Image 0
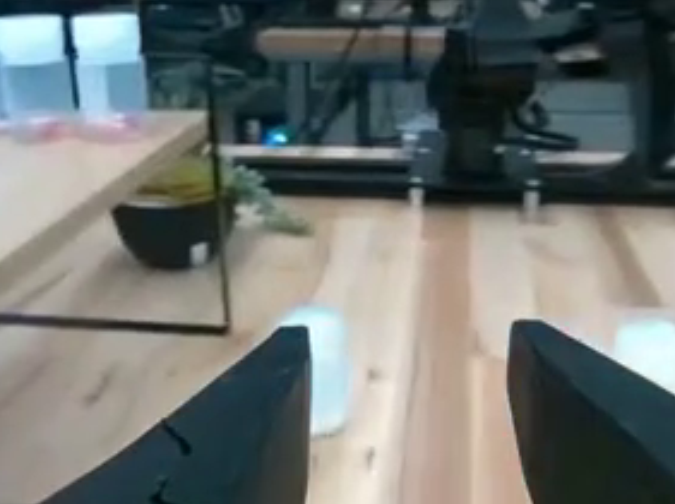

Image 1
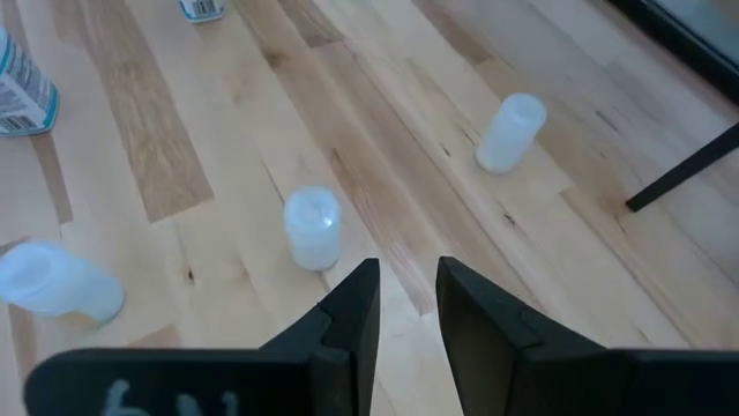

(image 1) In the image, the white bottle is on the right.
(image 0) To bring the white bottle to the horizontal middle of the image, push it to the right.
